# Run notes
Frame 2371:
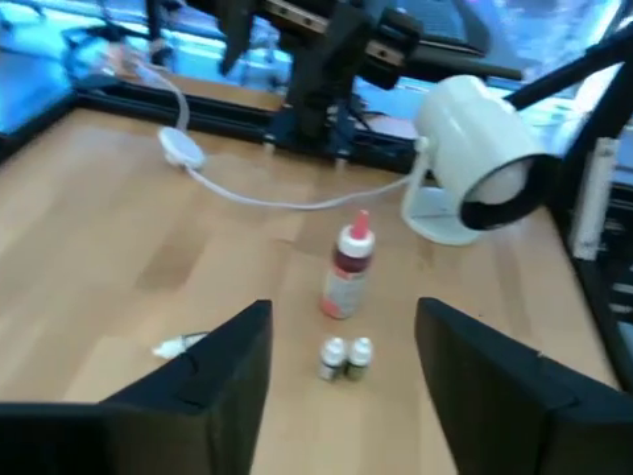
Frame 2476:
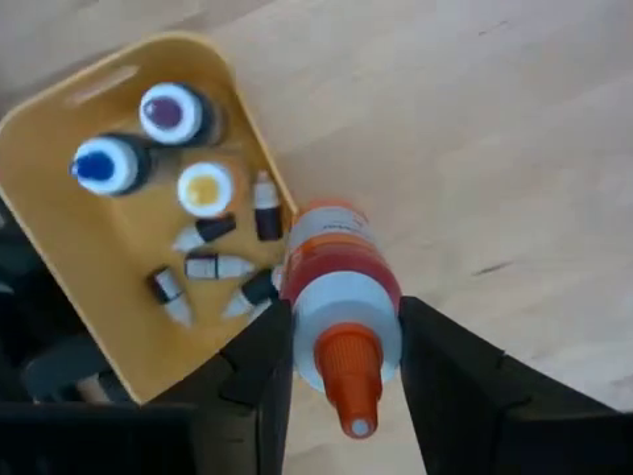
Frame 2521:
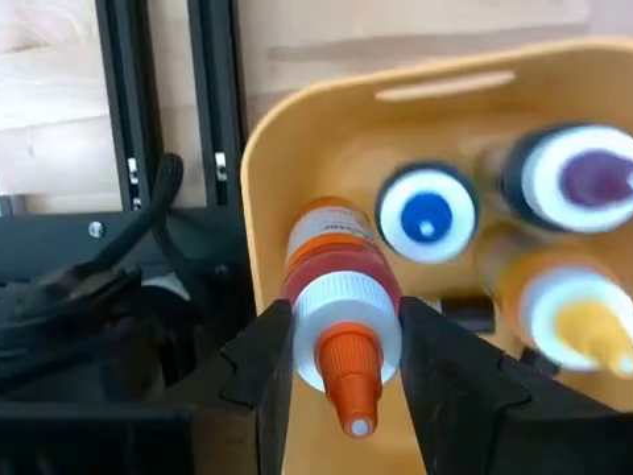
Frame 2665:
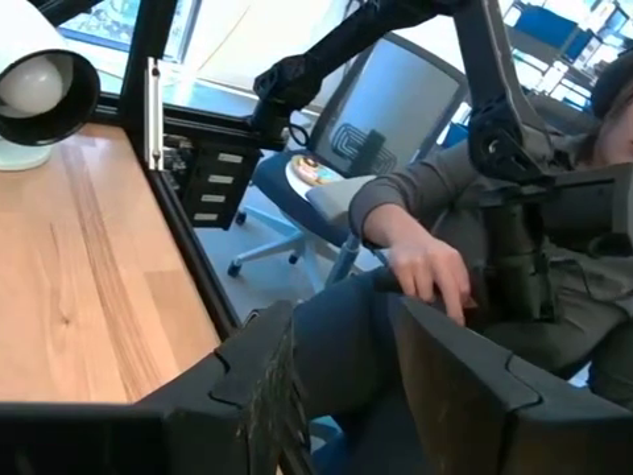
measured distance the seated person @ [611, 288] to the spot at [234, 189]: 61.4 cm
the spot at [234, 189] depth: 80.6 cm
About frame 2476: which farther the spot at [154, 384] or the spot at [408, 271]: The spot at [408, 271]
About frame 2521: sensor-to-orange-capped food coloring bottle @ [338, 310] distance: 9.9 cm
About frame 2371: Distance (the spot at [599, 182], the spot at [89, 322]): 61.4 cm
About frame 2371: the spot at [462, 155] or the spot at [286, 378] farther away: The spot at [462, 155]
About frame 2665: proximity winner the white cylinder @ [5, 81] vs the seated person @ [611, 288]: The white cylinder
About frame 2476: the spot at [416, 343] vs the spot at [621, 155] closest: The spot at [416, 343]
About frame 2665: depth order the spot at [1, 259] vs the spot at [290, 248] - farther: The spot at [290, 248]
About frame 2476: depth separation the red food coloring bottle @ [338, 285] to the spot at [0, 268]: 17.5 cm
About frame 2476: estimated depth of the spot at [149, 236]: 30.4 cm
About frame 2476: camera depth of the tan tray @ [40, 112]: 21.9 cm
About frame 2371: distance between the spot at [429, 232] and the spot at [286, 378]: 26.9 cm
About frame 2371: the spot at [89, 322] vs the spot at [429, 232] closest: The spot at [89, 322]
